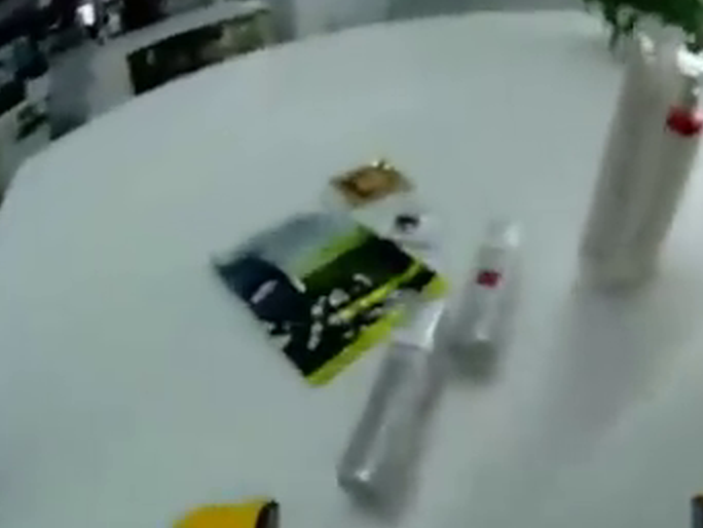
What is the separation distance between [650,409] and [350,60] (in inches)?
30.59

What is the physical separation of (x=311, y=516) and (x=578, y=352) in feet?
0.615

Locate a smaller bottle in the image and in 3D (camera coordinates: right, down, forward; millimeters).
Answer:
(484, 294), at (79, 18, 253)

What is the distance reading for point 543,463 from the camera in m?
0.194

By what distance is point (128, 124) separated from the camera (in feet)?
2.404

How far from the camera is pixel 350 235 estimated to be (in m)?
0.355

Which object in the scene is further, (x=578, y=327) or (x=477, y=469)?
(x=578, y=327)

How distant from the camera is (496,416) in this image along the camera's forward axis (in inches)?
8.72

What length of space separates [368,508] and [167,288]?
245 millimetres

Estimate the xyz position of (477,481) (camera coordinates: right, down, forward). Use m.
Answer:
(0.059, 0.111, 0.195)

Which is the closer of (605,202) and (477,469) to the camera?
(477,469)

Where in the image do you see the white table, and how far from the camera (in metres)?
(120, 389), 0.278 metres

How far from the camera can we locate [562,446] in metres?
0.199

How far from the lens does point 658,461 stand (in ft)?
0.577

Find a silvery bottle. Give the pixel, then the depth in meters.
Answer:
(391, 413), 0.203 meters

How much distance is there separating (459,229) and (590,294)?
119 millimetres

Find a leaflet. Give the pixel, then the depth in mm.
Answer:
[325,290], 311 mm

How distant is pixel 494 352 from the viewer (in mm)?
254

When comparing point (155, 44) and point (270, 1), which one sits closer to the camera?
point (155, 44)

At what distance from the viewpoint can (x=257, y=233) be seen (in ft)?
1.252

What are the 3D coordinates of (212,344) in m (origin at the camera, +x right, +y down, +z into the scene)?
(-0.100, 0.053, 0.296)
